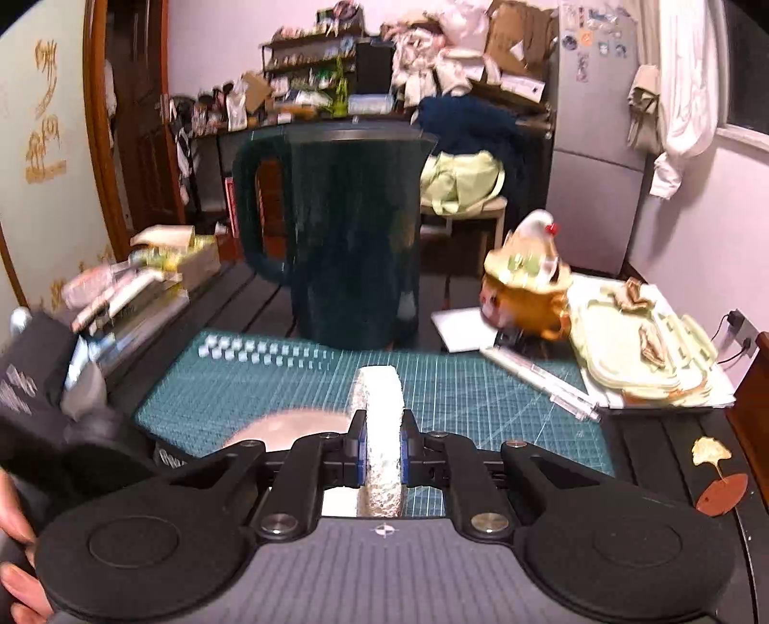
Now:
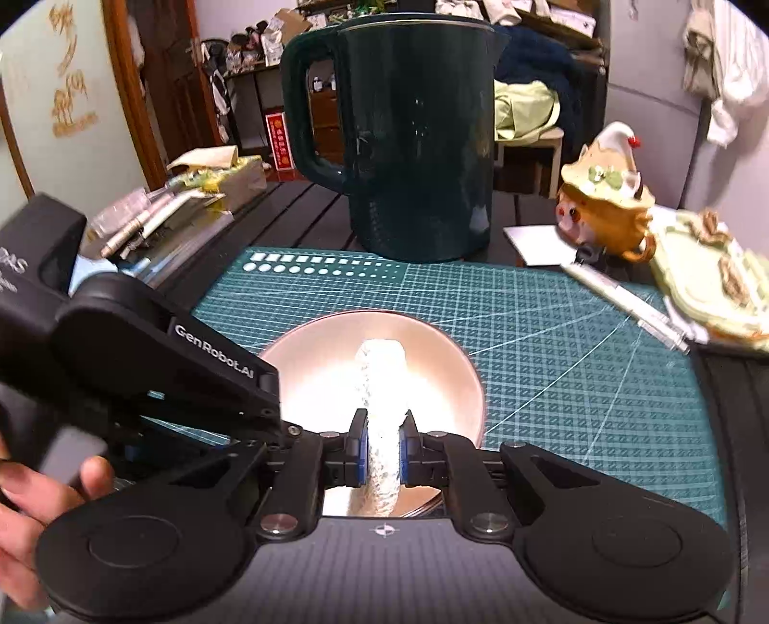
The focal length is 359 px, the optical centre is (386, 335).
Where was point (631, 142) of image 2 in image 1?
[549, 230]
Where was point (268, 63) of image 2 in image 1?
[230, 127]
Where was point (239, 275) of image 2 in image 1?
[194, 359]
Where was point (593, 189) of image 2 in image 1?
[511, 277]
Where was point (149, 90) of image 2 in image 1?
[117, 141]
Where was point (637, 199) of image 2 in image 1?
[553, 283]
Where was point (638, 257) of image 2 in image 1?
[555, 335]
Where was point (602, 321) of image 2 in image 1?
[515, 400]
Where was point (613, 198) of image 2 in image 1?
[530, 285]
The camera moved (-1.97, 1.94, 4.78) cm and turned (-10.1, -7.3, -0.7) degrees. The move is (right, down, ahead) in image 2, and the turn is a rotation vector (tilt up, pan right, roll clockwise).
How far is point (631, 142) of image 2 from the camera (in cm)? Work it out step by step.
Match in image 1: (549, 230)
Lens distortion: too large to triangulate
Estimated depth ~ 25.2 cm
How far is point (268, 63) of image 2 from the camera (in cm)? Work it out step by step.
Match in image 1: (230, 127)
Lens distortion: too large to triangulate
Estimated depth ~ 153.9 cm
